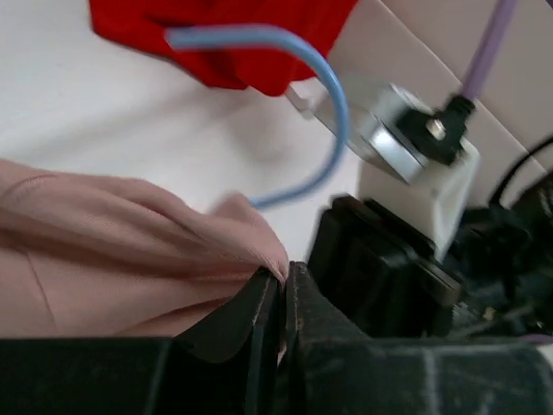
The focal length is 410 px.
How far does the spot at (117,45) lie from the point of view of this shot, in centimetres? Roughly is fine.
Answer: 56
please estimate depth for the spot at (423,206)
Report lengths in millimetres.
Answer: 167
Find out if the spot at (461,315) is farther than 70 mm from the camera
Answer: Yes
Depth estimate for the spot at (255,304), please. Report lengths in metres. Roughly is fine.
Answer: 0.10
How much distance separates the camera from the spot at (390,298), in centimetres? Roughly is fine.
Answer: 16
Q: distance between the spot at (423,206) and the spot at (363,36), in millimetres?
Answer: 603
